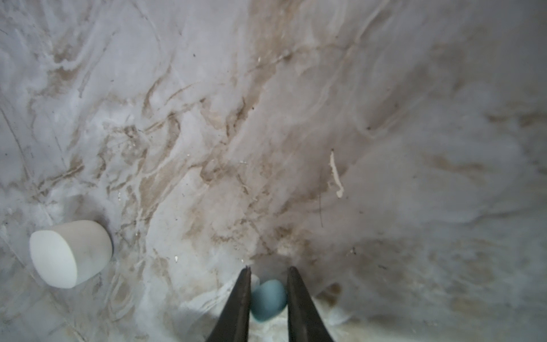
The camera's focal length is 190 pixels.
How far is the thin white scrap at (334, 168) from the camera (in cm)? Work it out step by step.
True size ≈ 1.9 cm
Opposite edges: (331, 151), (341, 197)
Size in the image = √((341 - 331)² + (197 - 151)²) = 47 px
Distance from the camera = focal length × true size / size in the image = 190 × 1.9 / 47 = 7.7 cm
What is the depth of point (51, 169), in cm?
16.0
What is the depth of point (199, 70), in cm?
9.7
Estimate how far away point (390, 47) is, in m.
0.07
